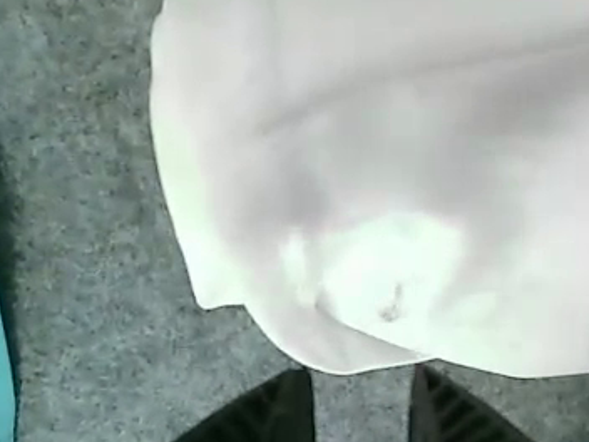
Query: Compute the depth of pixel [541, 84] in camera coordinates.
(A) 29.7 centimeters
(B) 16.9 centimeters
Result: B
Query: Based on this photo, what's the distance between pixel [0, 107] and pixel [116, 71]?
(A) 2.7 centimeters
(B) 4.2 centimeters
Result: A
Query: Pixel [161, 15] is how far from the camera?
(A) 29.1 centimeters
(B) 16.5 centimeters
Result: B
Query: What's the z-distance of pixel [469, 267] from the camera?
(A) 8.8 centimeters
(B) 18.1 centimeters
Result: B
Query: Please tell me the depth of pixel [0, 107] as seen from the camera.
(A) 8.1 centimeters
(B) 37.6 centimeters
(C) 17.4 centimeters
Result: C
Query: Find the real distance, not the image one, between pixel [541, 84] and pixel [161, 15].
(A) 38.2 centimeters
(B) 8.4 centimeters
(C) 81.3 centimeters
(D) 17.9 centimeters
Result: B
